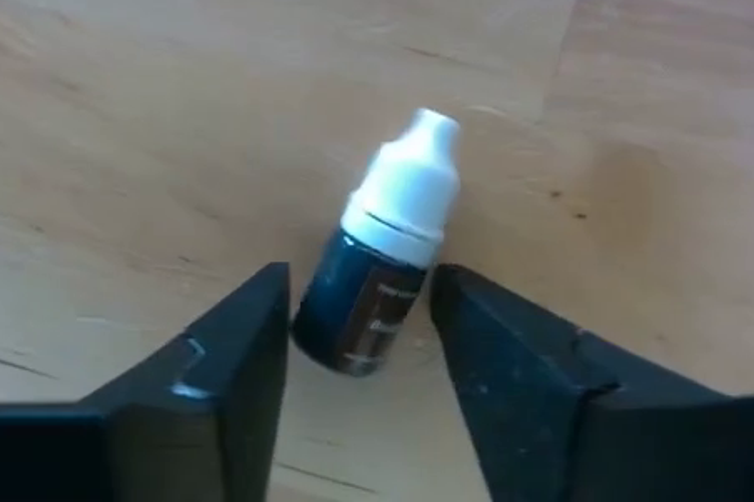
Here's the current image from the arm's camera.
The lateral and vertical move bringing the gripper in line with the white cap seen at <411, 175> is 0.003m to the right and 0.030m up.
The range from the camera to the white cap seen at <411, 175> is 0.084m.
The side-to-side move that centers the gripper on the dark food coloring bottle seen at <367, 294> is 0.004m to the left.
